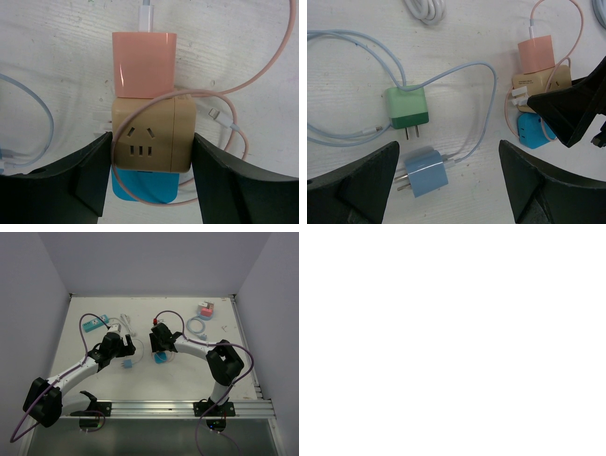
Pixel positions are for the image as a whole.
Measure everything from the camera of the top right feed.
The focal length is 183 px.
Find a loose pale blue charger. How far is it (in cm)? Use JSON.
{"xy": [426, 173], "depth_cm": 20.5}
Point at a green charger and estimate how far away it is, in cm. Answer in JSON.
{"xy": [406, 107], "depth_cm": 19.4}
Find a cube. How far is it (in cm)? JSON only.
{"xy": [536, 54], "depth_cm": 23.4}
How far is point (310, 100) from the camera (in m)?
0.186
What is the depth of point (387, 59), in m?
0.214
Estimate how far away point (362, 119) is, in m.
0.204
